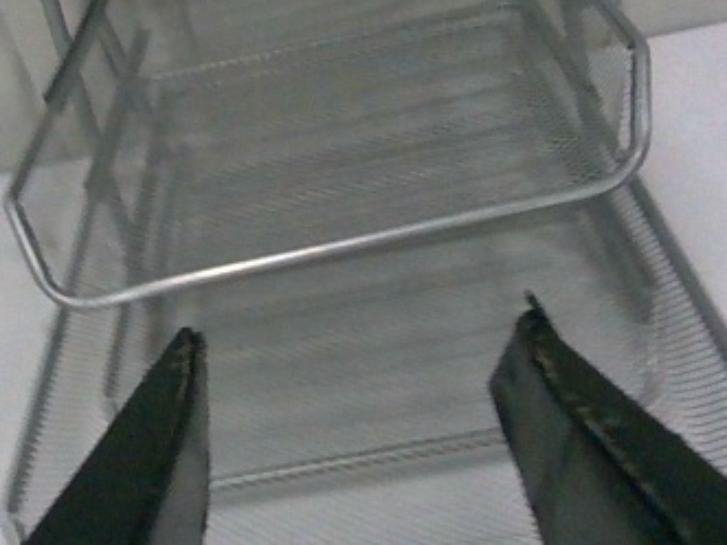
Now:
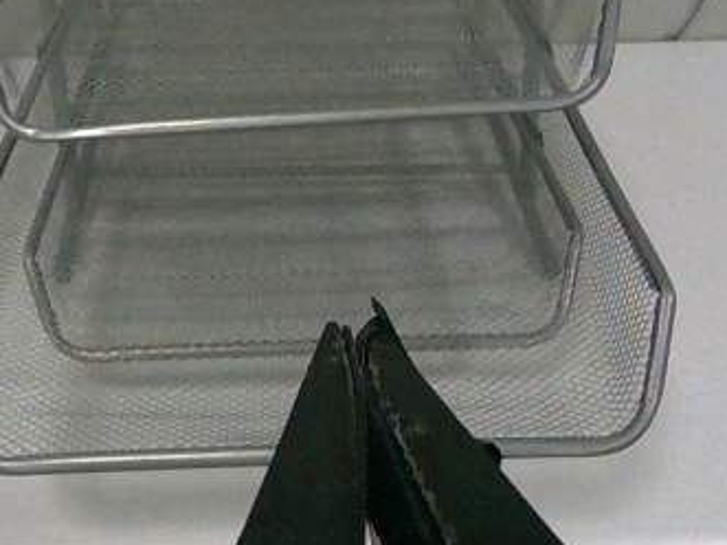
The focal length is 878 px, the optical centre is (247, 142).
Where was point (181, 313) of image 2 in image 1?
[271, 415]
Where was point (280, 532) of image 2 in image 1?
on the gripper
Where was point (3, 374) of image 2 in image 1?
hidden
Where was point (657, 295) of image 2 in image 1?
out of view
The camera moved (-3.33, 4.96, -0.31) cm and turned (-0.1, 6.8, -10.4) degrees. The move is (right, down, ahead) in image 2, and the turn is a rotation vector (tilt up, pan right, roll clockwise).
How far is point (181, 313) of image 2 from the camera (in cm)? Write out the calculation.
In image 1: (271, 415)
Lens distortion: small
With the camera's turn undone = (271, 415) rotated by (0.1, -6.8, 10.4) degrees = (117, 406)
Shift in y = 406 − 313 = 93 px
Pixels from centre = 406 − 142 = 264 px
Depth = (focal length × move down − pixels from centre × move ahead) ÷ shift = (878 × 4.96 − 264 × (-0.31)) ÷ 93 = (4354.88 − (-81.84)) ÷ 93 = 4436.72 ÷ 93 = 47.7 cm
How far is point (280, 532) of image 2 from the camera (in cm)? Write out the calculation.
In image 1: it moves with the camera, so can't triangulate
Estimated depth ≈ 6.7 cm
